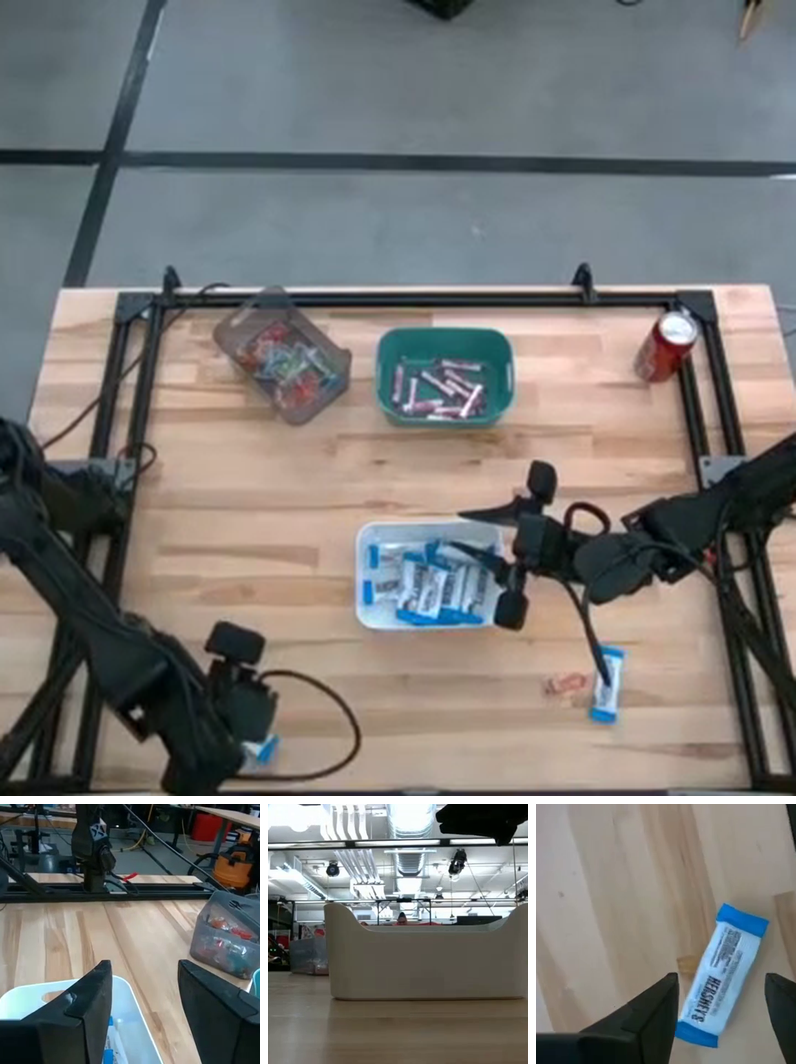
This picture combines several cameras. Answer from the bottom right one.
The real-world width of the blue-and-white packet near (722, 985) is close to 0.03 m.
The object referred to as the blue-and-white packet near (722, 985) is roughly 0.09 m long.
